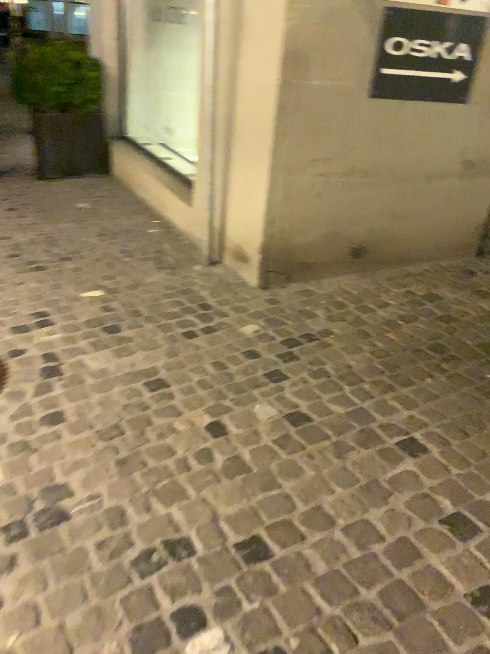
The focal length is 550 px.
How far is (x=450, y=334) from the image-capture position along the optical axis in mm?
2583

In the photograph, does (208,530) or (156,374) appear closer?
(208,530)

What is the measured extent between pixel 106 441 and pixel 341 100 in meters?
1.99

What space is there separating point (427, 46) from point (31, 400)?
2.46m

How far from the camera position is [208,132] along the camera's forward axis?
3.28m

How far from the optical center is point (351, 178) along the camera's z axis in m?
2.95

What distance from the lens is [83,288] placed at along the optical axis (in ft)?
10.0

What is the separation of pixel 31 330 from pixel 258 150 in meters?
1.45

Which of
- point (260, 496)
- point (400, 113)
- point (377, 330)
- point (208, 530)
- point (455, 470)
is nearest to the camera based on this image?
point (208, 530)

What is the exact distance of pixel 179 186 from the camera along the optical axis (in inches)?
174

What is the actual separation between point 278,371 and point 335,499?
0.72 m

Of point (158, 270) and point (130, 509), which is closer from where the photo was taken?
point (130, 509)

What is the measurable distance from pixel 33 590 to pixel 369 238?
97.6 inches

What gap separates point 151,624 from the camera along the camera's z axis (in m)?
1.27

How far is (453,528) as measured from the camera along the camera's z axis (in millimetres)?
1565

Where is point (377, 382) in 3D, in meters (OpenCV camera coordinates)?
(0.54, 0.22, 2.23)

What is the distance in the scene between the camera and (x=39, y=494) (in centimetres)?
165

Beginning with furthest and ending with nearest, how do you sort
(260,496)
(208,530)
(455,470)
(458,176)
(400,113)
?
(458,176) > (400,113) > (455,470) > (260,496) > (208,530)

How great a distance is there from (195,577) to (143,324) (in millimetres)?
1471

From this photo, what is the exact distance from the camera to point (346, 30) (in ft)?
8.44

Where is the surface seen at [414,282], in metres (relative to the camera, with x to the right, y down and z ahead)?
(0.96, -0.25, 3.11)

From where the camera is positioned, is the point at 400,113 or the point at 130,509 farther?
the point at 400,113

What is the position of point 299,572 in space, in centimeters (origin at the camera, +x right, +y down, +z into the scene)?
(14, 63, 142)
